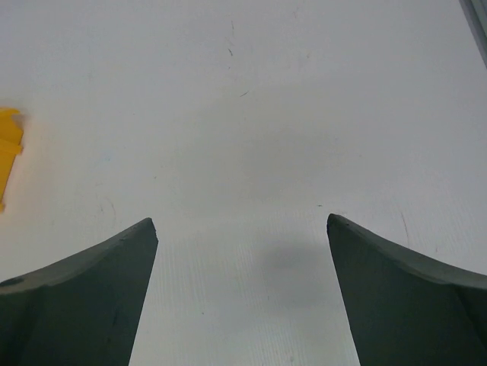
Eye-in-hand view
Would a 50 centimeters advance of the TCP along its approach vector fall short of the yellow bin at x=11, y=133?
no

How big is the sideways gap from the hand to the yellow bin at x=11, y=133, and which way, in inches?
Approximately 13.3 inches to the left.

